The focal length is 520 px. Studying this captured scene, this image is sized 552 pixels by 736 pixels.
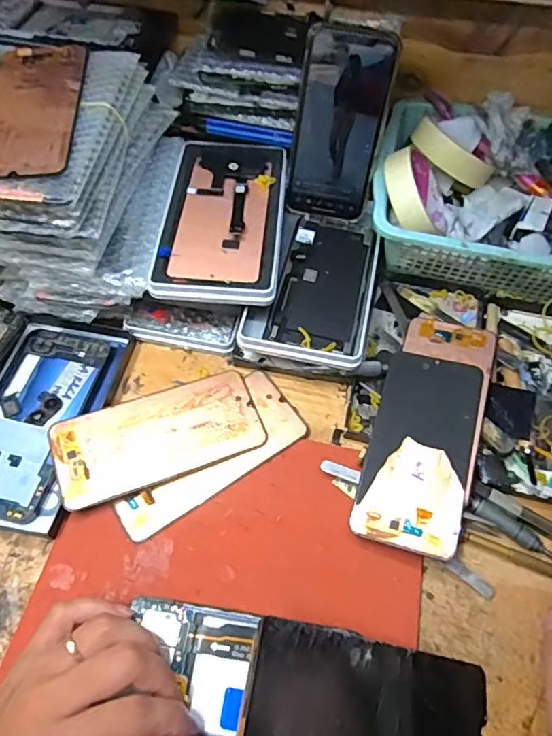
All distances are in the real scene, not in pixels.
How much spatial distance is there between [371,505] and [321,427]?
77 millimetres

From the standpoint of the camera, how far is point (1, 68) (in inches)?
16.25

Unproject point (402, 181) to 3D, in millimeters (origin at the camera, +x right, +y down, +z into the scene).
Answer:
(105, -154, 433)

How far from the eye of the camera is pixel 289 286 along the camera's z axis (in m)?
0.445

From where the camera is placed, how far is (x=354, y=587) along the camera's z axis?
1.145ft

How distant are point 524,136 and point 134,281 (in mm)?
390

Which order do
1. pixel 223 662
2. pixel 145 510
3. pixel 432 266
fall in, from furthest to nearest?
pixel 432 266
pixel 145 510
pixel 223 662

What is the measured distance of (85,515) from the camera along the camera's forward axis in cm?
37.2

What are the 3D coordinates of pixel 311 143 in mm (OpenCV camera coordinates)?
(30, -195, 452)

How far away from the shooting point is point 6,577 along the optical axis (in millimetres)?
354

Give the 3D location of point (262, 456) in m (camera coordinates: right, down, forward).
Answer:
(-0.010, 0.067, 0.395)

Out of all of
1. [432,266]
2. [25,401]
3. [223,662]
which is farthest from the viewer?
[432,266]

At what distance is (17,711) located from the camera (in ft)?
0.870

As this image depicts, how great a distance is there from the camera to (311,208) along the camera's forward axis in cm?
48.0

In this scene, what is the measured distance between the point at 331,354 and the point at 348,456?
0.080 meters

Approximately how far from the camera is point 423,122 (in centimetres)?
48.3

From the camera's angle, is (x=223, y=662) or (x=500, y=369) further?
(x=500, y=369)

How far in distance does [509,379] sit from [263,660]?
0.282 meters

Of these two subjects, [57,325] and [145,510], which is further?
[57,325]

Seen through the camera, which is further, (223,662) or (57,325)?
(57,325)

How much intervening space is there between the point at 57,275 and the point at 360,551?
30.5cm

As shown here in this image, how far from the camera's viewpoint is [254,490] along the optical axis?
38.3 centimetres

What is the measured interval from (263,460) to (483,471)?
0.535ft
